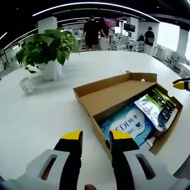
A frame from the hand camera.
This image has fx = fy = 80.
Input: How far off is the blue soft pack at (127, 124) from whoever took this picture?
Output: Approx. 8.0 inches.
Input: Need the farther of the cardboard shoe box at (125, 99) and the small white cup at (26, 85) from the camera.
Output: The small white cup.
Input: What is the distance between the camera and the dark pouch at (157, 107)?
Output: Approx. 8.0 inches.
